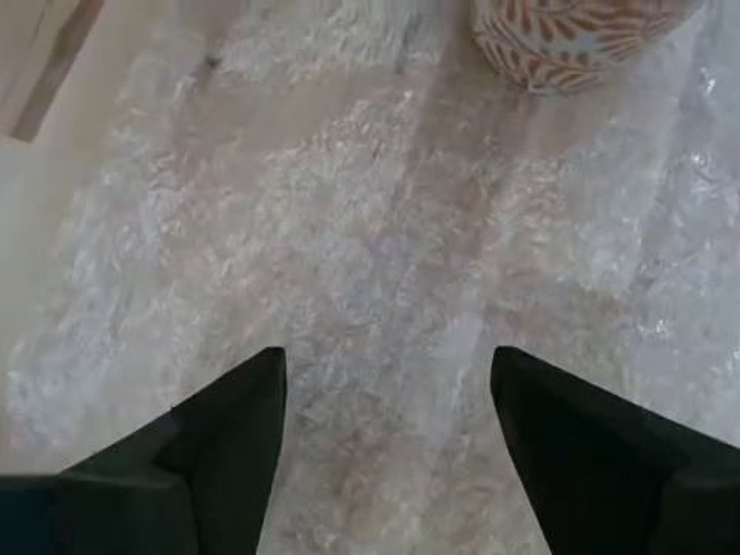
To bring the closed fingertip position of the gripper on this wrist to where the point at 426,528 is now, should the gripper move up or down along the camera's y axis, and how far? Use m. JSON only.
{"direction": "down", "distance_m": 0.059}

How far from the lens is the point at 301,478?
0.159 metres

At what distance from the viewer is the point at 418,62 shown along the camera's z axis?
0.612 feet

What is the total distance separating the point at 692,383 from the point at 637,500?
0.128 metres

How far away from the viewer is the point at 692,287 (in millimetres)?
174

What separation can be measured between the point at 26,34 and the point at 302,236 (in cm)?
13.4

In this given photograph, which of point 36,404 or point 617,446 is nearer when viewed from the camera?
point 617,446

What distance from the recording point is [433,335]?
0.553 feet

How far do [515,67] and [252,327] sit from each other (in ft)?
0.422

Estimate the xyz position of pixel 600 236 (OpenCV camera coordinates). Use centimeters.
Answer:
(8.0, -1.4, 17.6)

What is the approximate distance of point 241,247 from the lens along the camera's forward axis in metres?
0.172

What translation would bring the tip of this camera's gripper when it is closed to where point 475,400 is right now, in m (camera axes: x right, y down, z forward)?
(0.029, 0.020, 0.055)

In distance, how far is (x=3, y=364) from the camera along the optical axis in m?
0.163

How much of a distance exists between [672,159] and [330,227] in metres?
0.125

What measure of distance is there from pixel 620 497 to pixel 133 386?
5.84 inches

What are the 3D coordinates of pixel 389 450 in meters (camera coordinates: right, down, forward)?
(0.006, 0.056, 0.161)

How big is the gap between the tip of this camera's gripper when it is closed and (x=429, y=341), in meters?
0.060

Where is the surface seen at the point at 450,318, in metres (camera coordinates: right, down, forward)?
(0.027, 0.014, 0.170)

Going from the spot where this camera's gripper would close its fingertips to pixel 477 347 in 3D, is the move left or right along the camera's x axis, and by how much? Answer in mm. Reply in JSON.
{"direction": "right", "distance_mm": 30}

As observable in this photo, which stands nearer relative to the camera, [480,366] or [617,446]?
[617,446]

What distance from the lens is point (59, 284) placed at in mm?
168

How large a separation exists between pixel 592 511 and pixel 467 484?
9.3cm

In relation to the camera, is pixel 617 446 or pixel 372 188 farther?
pixel 372 188

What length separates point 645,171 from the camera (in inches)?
7.13

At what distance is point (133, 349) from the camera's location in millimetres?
165
